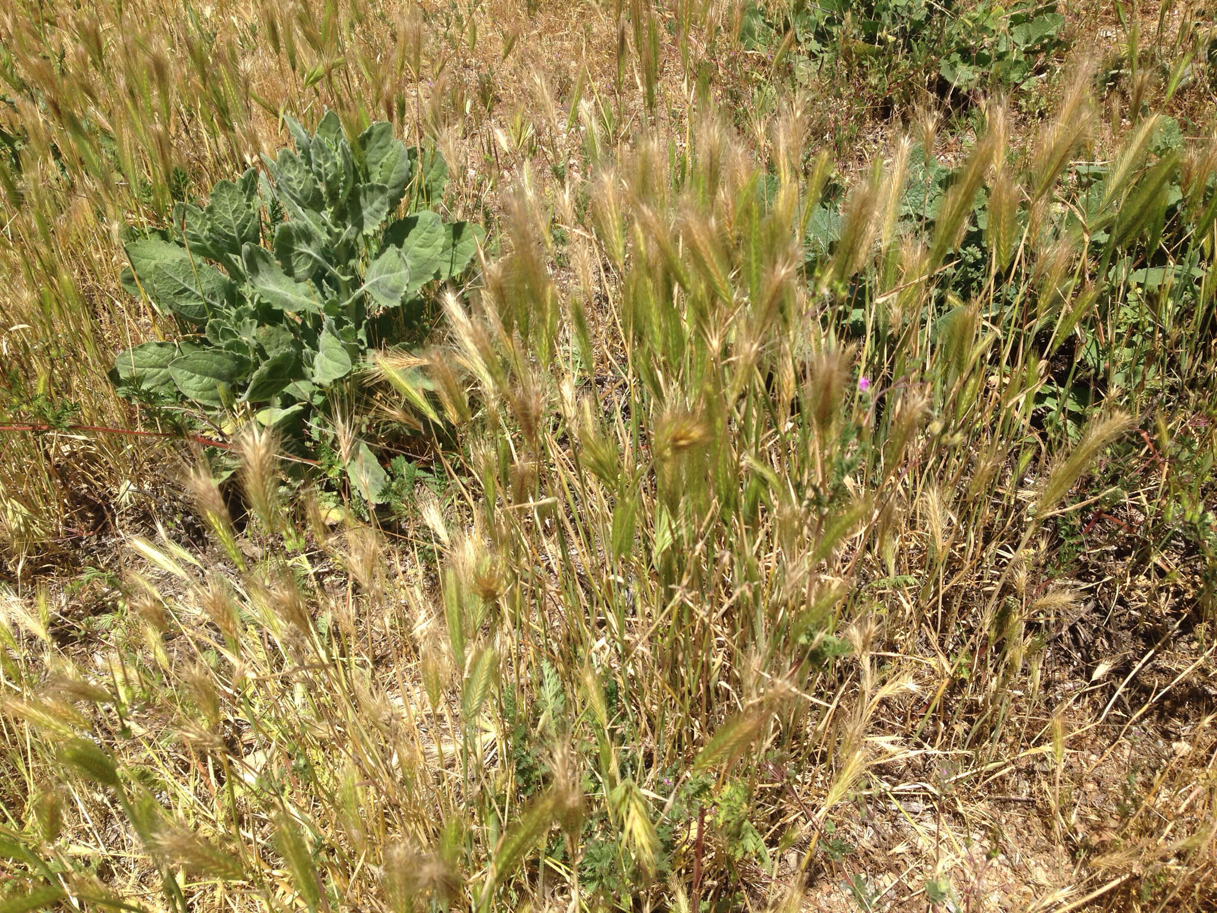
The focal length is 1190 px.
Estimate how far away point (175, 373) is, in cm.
104.5
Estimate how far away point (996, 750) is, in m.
0.893
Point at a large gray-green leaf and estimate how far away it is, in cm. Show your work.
Location: (179, 280)
Endpoints: (127, 248), (226, 307)
Apparent size = √((226 − 127)² + (307 − 248)²) = 115 px
Actual size ≈ 10.5 cm
Depth = focal length × actual size ÷ apparent size = 1190 × 10.5 ÷ 115 = 108.7 cm
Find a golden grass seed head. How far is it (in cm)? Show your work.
Location: (259, 472)
Endpoints: (254, 422), (268, 532)
Apparent size = √((268 − 254)² + (532 − 422)²) = 111 px
Actual size ≈ 7.1 cm
Depth = focal length × actual size ÷ apparent size = 1190 × 7.1 ÷ 111 = 76.1 cm
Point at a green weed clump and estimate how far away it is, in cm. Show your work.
Location: (297, 280)
Endpoints: (147, 400), (443, 163)
Apparent size = √((443 − 147)² + (400 − 163)²) = 379 px
Actual size ≈ 34.5 cm
Depth = focal length × actual size ÷ apparent size = 1190 × 34.5 ÷ 379 = 108.3 cm
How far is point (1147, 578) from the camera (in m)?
0.966
